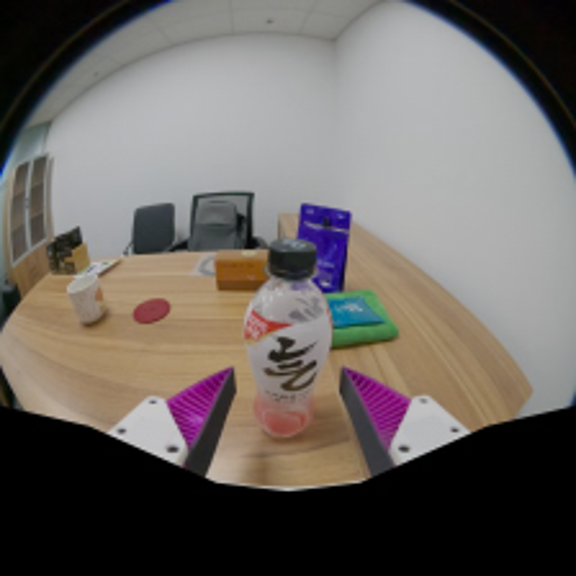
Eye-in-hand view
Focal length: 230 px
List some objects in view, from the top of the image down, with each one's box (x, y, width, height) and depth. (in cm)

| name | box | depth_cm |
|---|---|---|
| black office chair | [175, 190, 92, 62] | 123.7 |
| blue packet | [298, 203, 54, 90] | 45.7 |
| black office chair | [123, 203, 54, 52] | 142.8 |
| plastic drink bottle | [244, 239, 88, 198] | 13.6 |
| brown box | [213, 249, 54, 42] | 48.2 |
| green cloth | [324, 291, 75, 56] | 36.5 |
| blue packet | [329, 296, 57, 33] | 39.4 |
| red round coaster | [134, 298, 36, 26] | 41.5 |

